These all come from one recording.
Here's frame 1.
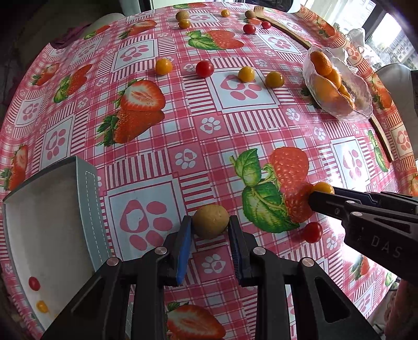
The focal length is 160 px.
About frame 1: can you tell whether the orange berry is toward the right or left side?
right
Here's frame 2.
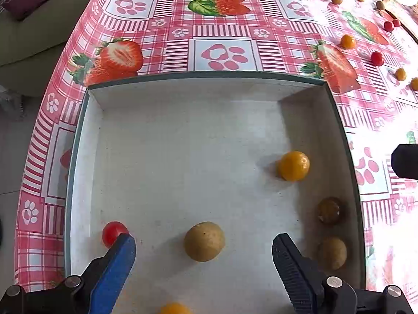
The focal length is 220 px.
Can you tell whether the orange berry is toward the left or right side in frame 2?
right
